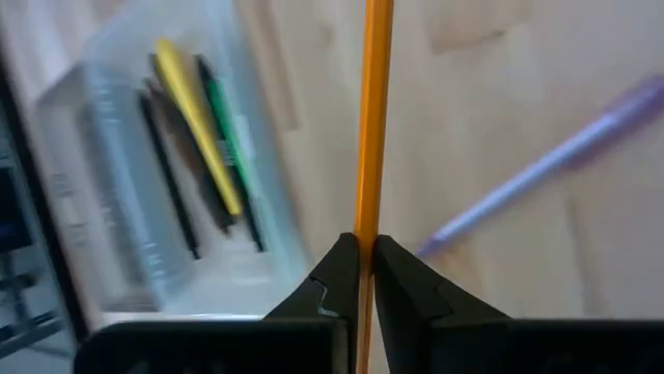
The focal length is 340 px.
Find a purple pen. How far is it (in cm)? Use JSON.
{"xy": [635, 110], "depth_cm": 14.4}
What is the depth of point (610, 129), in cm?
15.0
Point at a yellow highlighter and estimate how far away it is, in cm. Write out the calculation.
Pixel: (178, 81)
Endpoints: (159, 39), (241, 210)
Size in pixels = √((241 − 159)² + (210 − 39)²) = 190 px
Real size ≈ 13.6 cm
Distance = focal length × real size ÷ size in pixels = 340 × 13.6 ÷ 190 = 24.3 cm
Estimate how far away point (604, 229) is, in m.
0.163
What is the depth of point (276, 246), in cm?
24.7
